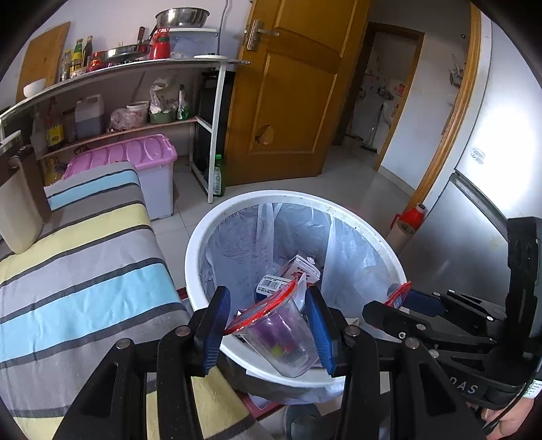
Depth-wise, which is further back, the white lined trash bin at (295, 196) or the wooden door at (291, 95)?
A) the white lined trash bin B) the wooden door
B)
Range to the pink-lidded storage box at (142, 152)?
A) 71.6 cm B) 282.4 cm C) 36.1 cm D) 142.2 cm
A)
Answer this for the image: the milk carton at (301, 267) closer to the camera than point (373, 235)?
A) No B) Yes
A)
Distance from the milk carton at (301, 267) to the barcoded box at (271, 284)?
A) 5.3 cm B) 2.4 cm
A)
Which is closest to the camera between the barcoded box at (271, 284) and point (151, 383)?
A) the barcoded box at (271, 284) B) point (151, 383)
B)
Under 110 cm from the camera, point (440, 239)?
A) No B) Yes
B)
